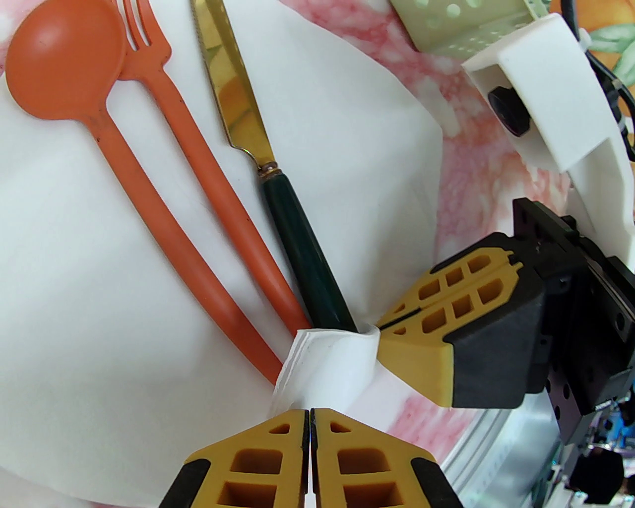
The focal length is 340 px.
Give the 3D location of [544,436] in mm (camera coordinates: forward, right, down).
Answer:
(357, 369, 284)

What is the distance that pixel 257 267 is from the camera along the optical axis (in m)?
0.103

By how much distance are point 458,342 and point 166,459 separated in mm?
103

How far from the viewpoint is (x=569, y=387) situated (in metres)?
0.089

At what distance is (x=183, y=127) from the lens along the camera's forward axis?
89mm

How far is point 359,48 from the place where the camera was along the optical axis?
0.140 meters

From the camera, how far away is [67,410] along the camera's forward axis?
0.229 feet

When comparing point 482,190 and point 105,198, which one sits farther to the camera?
point 482,190

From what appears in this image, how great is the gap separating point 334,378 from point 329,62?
0.125 metres

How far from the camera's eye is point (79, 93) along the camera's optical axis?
0.224 feet

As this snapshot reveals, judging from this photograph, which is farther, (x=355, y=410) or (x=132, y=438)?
(x=355, y=410)

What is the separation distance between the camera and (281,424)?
0.256 ft

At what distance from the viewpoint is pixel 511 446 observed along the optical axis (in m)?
0.254

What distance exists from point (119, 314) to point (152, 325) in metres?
0.011

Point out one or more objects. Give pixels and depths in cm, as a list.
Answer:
- paper napkin (75, 298): 7.5 cm
- red-orange spoon (65, 60): 6.3 cm
- orange fork (198, 149): 9.1 cm
- knife (297, 238): 10.8 cm

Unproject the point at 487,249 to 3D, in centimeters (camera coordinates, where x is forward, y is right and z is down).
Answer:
(12.2, 7.2, -0.2)

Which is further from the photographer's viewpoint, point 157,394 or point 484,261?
point 484,261
